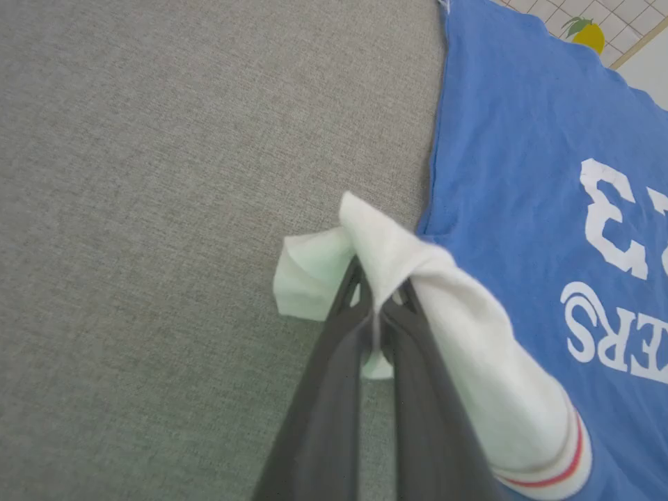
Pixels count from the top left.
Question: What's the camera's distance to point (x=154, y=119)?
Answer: 153 mm

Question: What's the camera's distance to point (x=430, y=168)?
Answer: 172 mm

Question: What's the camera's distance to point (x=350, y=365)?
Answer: 69 mm

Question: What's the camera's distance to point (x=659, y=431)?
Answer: 165 mm

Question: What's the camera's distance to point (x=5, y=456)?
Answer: 113 mm

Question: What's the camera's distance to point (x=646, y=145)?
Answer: 267 mm

